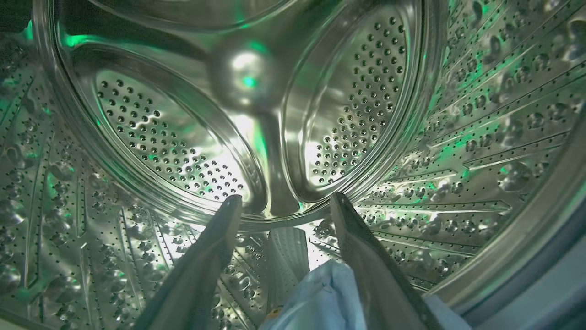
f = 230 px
* **measured depth of the spot at pixel column 514, row 44:** 20 cm.
* **the spot at pixel column 460, row 206 range from camera:** 24 cm.
* **range the spot at pixel column 460, row 206 to the spot at pixel column 517, row 191:** 6 cm.
* **the spot at pixel column 469, row 17 or the spot at pixel column 517, row 191 in front:** The spot at pixel column 517, row 191.
